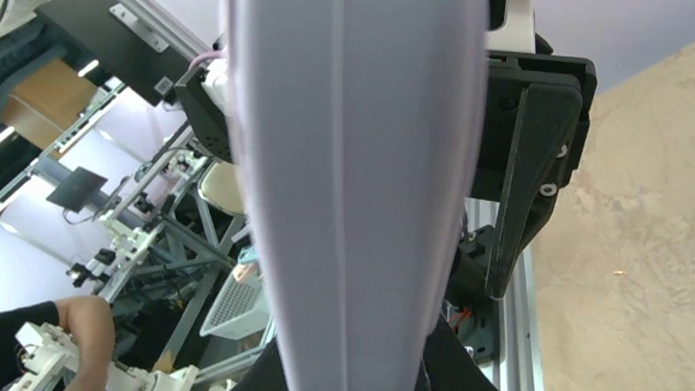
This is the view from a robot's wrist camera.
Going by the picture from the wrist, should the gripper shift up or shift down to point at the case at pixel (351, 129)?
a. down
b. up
b. up

